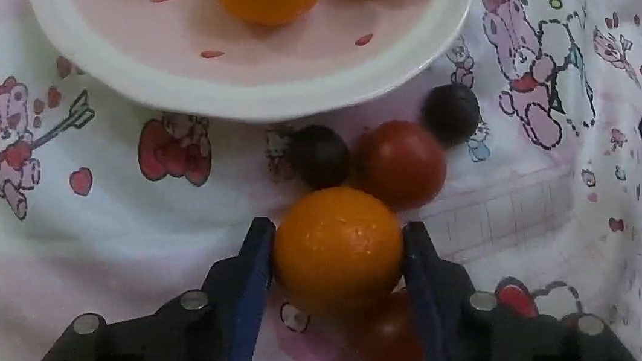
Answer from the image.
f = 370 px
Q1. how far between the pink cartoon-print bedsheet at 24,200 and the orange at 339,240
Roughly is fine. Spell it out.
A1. eleven centimetres

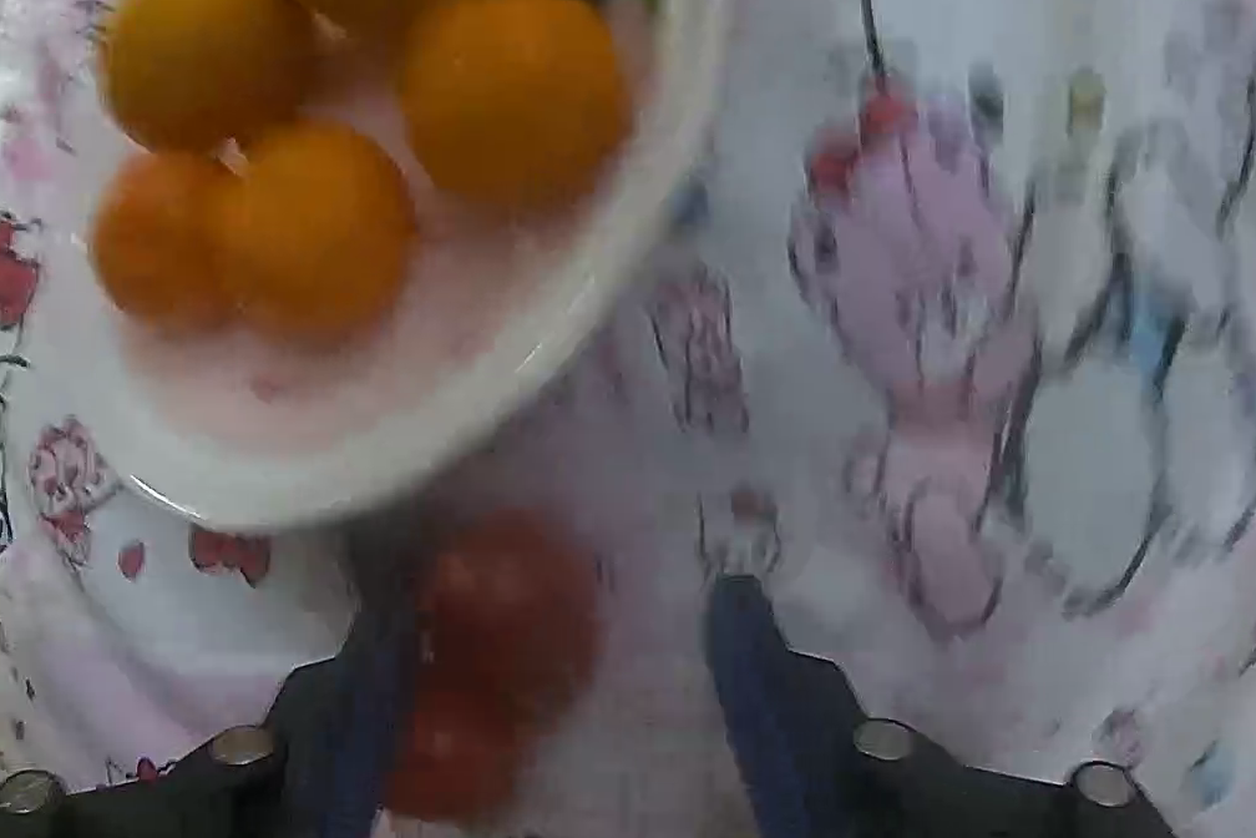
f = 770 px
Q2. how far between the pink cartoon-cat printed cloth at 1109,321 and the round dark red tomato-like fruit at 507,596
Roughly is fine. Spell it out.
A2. ten centimetres

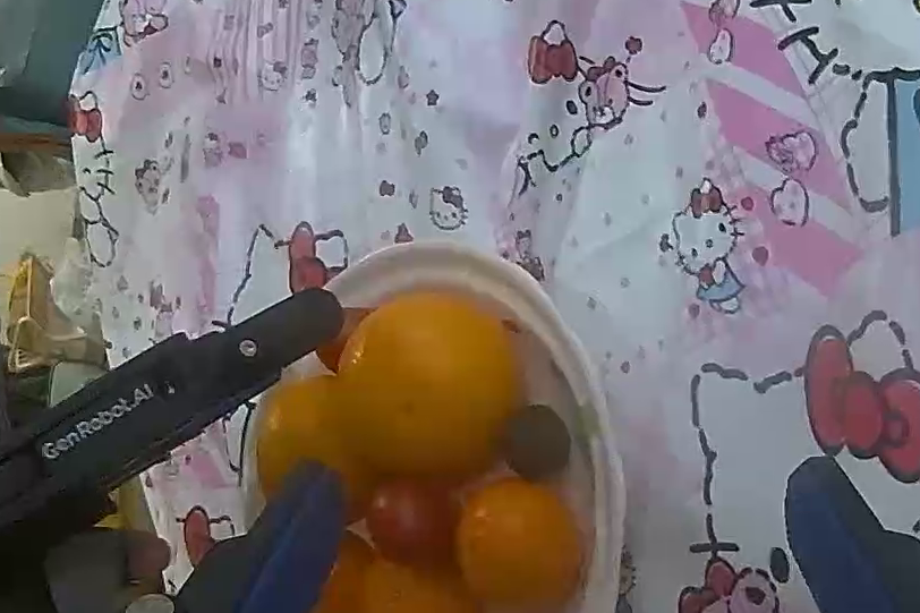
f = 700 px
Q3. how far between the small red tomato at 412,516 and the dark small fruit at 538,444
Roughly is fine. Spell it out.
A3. five centimetres

